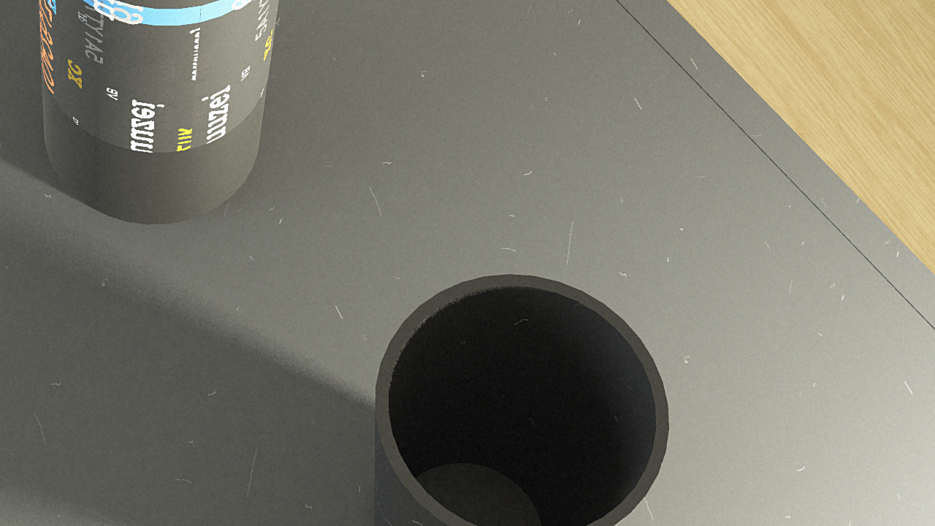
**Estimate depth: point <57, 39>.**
The z-distance from the camera to point <57, 39> is 0.530 m.

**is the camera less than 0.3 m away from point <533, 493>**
nope

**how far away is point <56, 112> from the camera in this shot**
The depth at point <56, 112> is 0.563 m.

